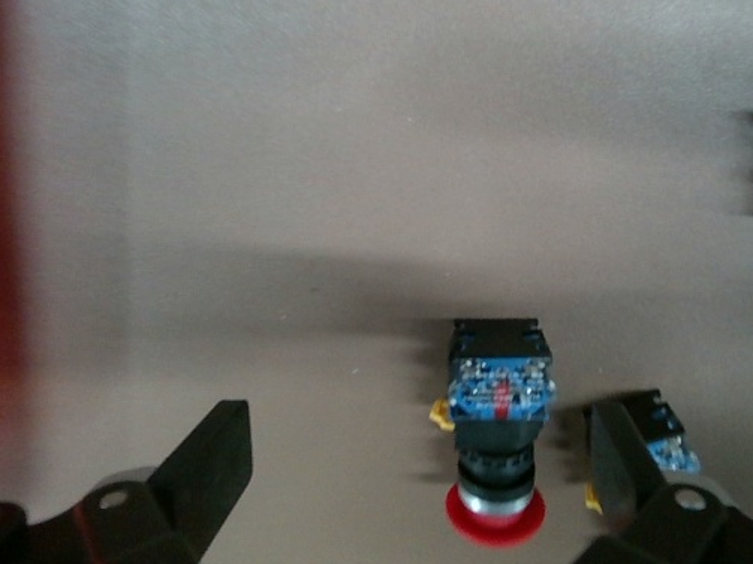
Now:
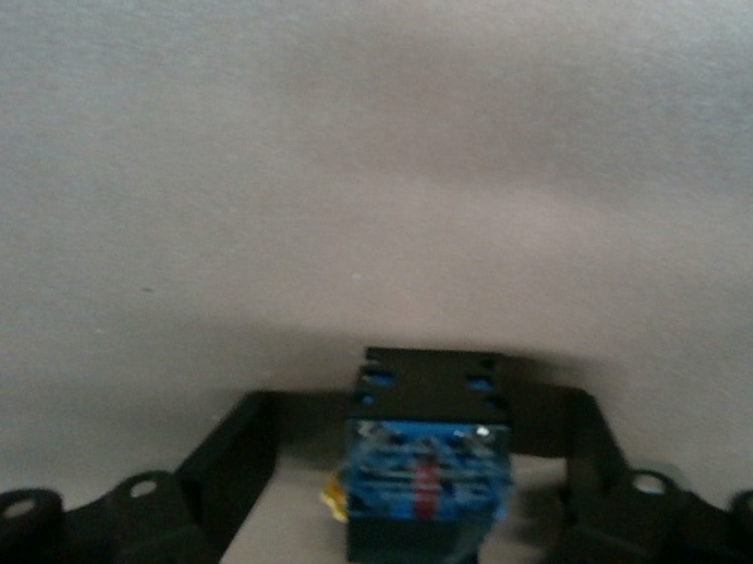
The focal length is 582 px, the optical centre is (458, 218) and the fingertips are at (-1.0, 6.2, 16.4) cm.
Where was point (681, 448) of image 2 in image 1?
[663, 377]
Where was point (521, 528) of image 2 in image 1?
[558, 439]
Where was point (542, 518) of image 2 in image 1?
[571, 432]
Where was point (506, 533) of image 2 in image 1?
[548, 441]
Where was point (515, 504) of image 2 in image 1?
[554, 421]
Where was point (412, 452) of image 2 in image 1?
[494, 377]
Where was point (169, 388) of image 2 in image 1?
[328, 350]
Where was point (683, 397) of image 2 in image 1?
[661, 342]
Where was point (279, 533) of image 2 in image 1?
[398, 450]
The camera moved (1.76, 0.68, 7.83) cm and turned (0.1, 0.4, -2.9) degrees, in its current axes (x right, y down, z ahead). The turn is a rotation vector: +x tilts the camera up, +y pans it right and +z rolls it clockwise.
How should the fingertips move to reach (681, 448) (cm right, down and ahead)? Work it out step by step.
In image 1: (663, 377)
Lens distortion: small
With the camera's turn undone = (663, 377) rotated by (-0.1, -0.4, 2.9) degrees = (650, 388)
Shift in y = 388 - 448 = -60 px
Pixels from centre = 388 - 218 = 170 px
Depth = (focal length * move down - pixels from centre * move ahead) / shift = (582 * 0.68 - 170 * 7.83) / (-60) = (395.76 - 1331.1) / (-60) = -935.34 / (-60) = 15.6 cm
Right of the camera = (x - centre x) * depth / focal length = (681 - 458) * 15.6 / 582 = 6.0 cm
Down from the camera = (y - centre y) * depth / focal length = (448 - 218) * 15.6 / 582 = 6.2 cm
Offset = (right, down, depth) - fingertips = (6.0, 6.2, 15.6) - (-1.0, 6.2, 16.4) = (7.0, 0.0, -0.8) cm
Between the fingers? no
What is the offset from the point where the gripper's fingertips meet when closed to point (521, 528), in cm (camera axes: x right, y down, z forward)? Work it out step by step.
In image 1: (558, 439)
Lens distortion: small
With the camera's turn undone = (558, 439) rotated by (-0.1, -0.4, 2.9) degrees = (543, 445)
Shift in y = 445 - 528 = -83 px
Pixels from centre = 445 - 218 = 227 px
Depth = (focal length * move down - pixels from centre * move ahead) / shift = (582 * 0.68 - 227 * 7.83) / (-83) = (395.76 - 1777.41) / (-83) = -1381.65 / (-83) = 16.6 cm
Right of the camera = (x - centre x) * depth / focal length = (521 - 458) * 16.6 / 582 = 1.8 cm
Down from the camera = (y - centre y) * depth / focal length = (528 - 218) * 16.6 / 582 = 8.8 cm
Offset = (right, down, depth) - fingertips = (1.8, 8.8, 16.6) - (-1.0, 6.2, 16.4) = (2.8, 2.6, 0.2) cm
Between the fingers? no
